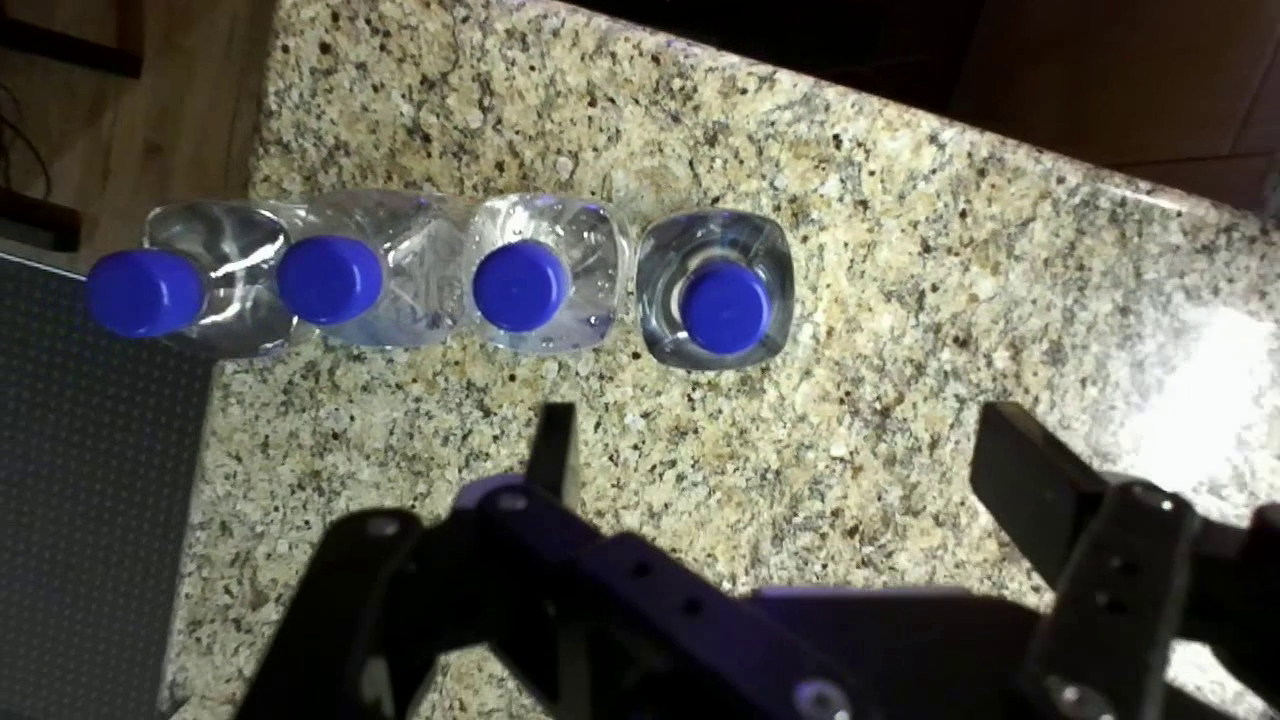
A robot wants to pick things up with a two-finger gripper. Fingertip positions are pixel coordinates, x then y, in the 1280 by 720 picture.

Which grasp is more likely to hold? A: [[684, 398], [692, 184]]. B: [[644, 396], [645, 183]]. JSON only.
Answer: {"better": "A", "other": "slips"}

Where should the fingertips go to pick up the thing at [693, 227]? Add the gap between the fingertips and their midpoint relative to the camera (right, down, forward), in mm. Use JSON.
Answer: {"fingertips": [[715, 199], [724, 381]], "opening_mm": 73, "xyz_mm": [30, -28, 295]}

